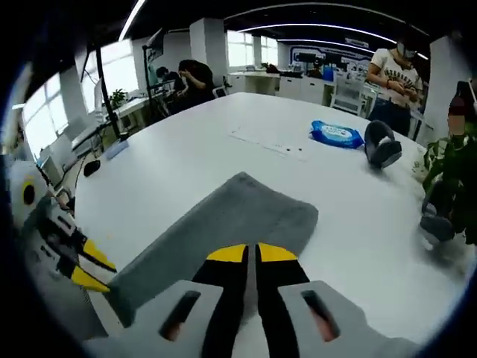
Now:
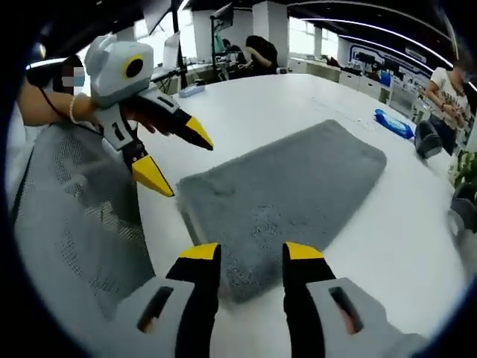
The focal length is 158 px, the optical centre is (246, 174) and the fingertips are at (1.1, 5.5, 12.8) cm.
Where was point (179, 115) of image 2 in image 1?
[78, 236]
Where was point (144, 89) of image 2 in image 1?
[49, 204]
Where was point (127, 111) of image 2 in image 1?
[45, 233]
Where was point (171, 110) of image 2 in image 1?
[69, 233]
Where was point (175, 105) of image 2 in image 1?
[72, 226]
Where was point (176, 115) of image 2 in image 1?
[74, 235]
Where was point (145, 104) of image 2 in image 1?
[52, 226]
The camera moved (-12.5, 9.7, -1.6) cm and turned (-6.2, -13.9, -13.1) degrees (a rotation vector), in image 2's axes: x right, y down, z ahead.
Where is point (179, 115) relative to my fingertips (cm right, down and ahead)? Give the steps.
In image 1: (78, 236)
Lens distortion: too large to triangulate
Depth ≈ 17.6 cm
Right of the camera ≈ -8.3 cm
Down from the camera ≈ -7.3 cm
Offset = (right, down, depth) − fingertips = (-8.3, -7.3, 17.6) − (1.1, 5.5, 12.8) = (-9.4, -12.8, 4.8) cm
Would closing now pinch that exact spot? no
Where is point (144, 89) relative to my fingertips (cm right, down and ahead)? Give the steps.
In image 1: (49, 204)
Lens distortion: too large to triangulate
Depth ≈ 15.0 cm
Right of the camera ≈ -13.0 cm
Down from the camera ≈ -10.8 cm
Offset = (right, down, depth) − fingertips = (-13.0, -10.8, 15.0) − (1.1, 5.5, 12.8) = (-14.1, -16.3, 2.2) cm
Would closing now pinch that exact spot? no
